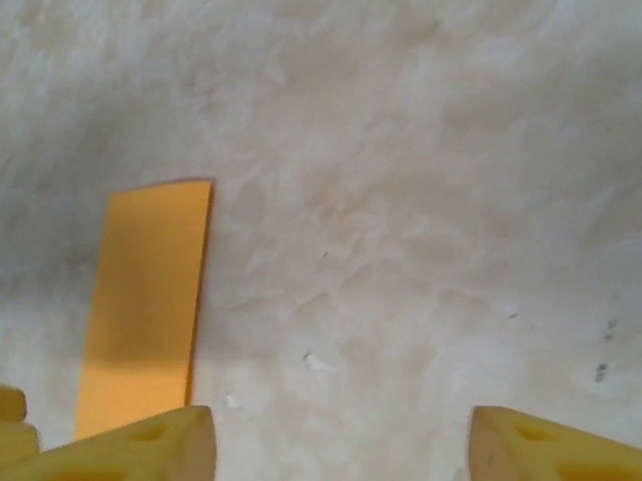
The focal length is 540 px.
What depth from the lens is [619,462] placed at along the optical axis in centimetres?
7.0

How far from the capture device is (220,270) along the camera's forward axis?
27.9 centimetres

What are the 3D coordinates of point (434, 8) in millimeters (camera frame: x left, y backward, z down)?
(-50, -232, -102)

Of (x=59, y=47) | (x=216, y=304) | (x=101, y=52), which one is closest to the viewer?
(x=216, y=304)

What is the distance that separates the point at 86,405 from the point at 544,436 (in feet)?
1.01

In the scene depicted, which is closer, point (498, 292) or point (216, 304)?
point (498, 292)

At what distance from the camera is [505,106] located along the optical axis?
0.675 ft

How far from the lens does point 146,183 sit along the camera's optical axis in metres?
0.33

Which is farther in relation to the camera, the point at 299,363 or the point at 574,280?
the point at 299,363

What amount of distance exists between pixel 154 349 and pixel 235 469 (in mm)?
83

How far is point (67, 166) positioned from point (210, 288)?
178 millimetres

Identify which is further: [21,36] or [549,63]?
[21,36]

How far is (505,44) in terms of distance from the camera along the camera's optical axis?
0.21 meters

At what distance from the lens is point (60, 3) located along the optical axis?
0.44 metres

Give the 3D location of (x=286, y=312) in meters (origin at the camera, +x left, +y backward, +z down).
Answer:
(0.016, -0.250, 0.033)

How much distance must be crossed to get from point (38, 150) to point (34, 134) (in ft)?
0.06

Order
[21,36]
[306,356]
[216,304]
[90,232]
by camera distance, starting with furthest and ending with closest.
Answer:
[21,36]
[90,232]
[216,304]
[306,356]

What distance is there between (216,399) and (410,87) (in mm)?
174

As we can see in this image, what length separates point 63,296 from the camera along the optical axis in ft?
1.18

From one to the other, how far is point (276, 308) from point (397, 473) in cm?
9.0

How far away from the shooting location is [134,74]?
1.171 feet

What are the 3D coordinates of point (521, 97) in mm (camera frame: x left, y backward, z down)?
(-77, -203, -55)

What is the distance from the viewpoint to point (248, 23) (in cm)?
30.0
